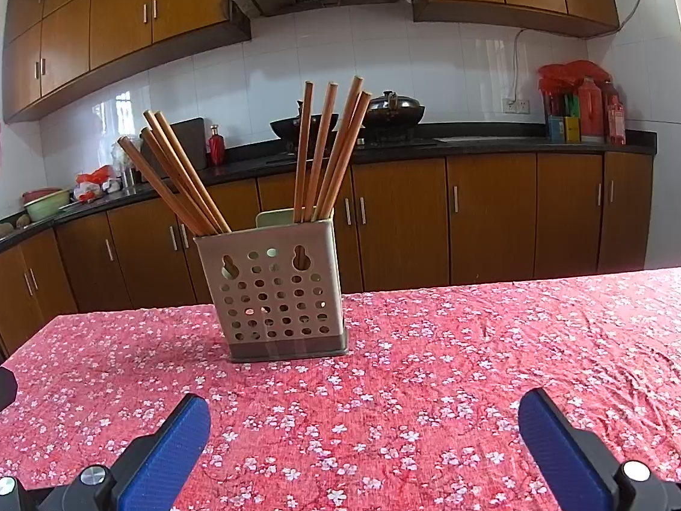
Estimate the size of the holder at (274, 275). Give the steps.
Physical size ≈ 15.5 cm
Edge pixels: (260, 213), (280, 359)
Size in the image = √((280 − 260)² + (359 − 213)²) = 147 px
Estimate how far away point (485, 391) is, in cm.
30.8
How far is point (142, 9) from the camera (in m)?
1.185
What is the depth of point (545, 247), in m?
1.576
